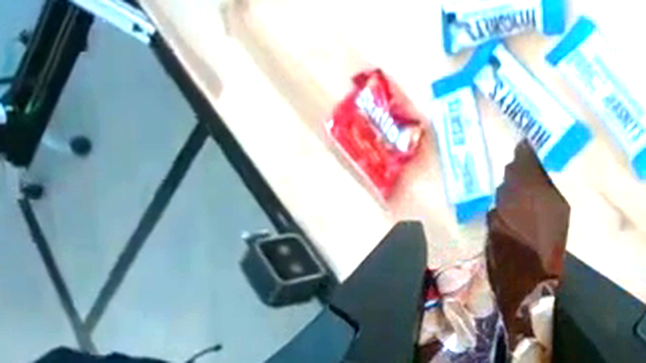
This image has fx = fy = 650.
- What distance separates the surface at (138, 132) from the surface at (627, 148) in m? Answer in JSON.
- {"result_m": 2.10}
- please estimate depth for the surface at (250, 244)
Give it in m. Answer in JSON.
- {"result_m": 0.49}
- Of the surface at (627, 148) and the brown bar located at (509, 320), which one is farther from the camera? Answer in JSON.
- {"result": "surface at (627, 148)"}
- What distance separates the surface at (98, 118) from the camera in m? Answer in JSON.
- {"result_m": 2.48}
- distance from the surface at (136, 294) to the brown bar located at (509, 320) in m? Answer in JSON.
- {"result_m": 2.31}
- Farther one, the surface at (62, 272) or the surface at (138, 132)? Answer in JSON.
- {"result": "surface at (62, 272)"}
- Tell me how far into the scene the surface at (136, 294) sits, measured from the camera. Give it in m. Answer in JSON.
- {"result_m": 2.28}
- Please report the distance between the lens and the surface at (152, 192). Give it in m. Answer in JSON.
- {"result_m": 2.22}
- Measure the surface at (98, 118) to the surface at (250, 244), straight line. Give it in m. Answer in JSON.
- {"result_m": 2.14}
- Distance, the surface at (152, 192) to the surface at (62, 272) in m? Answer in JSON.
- {"result_m": 0.67}
